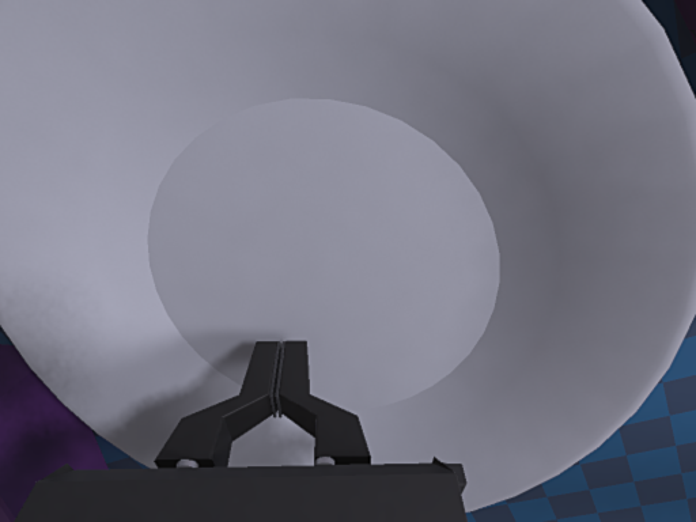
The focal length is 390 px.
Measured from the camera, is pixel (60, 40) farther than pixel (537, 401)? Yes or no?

No

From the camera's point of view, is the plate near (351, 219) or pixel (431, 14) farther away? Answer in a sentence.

Comparing how far pixel (431, 14) and the plate near (351, 219) are from the camera, the farther is the plate near (351, 219).

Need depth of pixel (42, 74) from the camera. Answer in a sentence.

The estimated depth of pixel (42, 74) from the camera is 9.7 cm.

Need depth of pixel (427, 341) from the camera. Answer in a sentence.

Pixel (427, 341) sits 14.2 cm from the camera.

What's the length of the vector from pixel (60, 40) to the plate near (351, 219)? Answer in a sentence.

The distance separating pixel (60, 40) and the plate near (351, 219) is roughly 8.6 cm.

